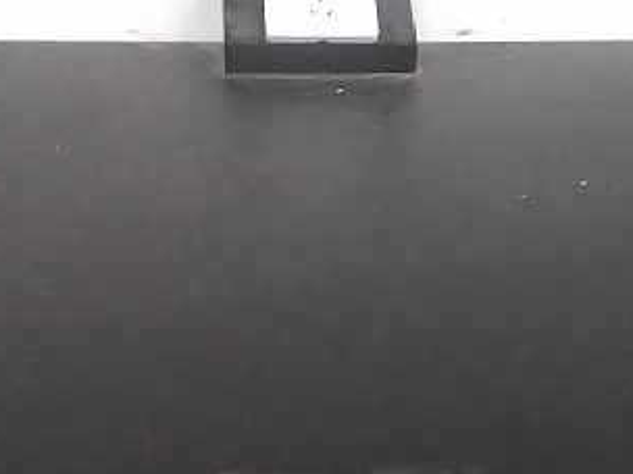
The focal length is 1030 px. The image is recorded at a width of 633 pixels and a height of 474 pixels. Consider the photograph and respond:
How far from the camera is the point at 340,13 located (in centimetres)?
78.9

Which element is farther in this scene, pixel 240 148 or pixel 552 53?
pixel 552 53

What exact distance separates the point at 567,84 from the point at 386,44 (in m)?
0.14

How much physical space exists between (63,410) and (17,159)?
0.26 metres

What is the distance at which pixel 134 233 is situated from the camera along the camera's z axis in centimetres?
53.5

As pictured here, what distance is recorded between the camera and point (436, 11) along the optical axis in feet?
2.85

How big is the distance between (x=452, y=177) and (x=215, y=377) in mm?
248

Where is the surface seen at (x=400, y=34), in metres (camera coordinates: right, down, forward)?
(0.064, -0.153, 0.788)

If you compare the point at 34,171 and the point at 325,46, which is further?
the point at 325,46

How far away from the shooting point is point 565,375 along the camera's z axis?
1.394ft

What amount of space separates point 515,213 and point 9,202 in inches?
10.83

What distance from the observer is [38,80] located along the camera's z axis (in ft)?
2.45

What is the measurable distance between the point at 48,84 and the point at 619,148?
394 millimetres

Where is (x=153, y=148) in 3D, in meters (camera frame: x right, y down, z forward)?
(-0.100, -0.054, 0.642)

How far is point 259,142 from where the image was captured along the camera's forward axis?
25.75 inches

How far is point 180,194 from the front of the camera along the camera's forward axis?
581mm

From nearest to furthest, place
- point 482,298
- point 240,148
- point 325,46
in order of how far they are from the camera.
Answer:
1. point 482,298
2. point 240,148
3. point 325,46

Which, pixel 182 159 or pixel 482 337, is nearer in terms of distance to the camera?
pixel 482 337

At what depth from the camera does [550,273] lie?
50.7 cm

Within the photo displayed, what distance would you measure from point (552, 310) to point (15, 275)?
0.25m

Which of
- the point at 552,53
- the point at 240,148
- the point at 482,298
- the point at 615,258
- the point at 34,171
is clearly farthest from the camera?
the point at 552,53

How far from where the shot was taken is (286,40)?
773 mm

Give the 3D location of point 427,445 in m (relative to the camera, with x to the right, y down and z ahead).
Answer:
(0.041, 0.078, 0.380)
